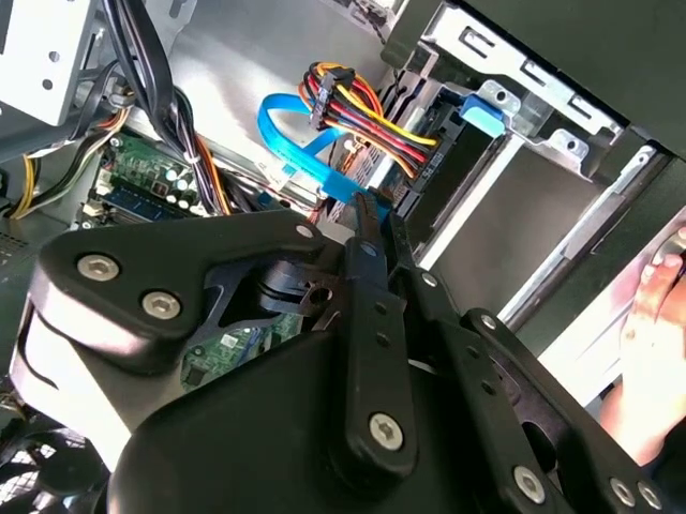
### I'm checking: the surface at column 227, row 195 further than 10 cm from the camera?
yes

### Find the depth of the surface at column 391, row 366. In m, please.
roughly 0.080 m

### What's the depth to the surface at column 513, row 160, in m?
roughly 0.275 m

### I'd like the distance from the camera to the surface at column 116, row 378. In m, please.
roughly 0.068 m

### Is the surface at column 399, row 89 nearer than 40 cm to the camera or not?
yes

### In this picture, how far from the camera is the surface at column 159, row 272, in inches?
roughly 3.1 in

